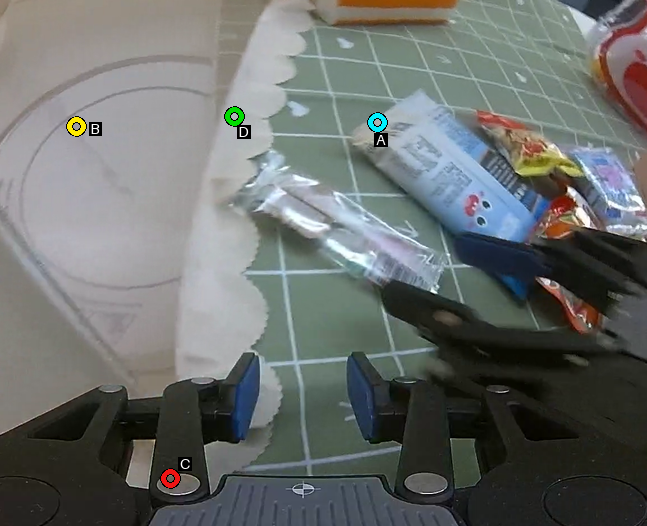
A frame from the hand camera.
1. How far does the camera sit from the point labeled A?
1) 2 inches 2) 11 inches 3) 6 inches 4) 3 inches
2)
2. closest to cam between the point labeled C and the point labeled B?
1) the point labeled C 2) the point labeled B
1)
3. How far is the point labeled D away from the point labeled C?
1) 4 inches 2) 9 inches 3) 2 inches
2)
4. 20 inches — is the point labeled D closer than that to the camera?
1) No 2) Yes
2)
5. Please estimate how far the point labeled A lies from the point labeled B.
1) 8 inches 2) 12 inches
1)
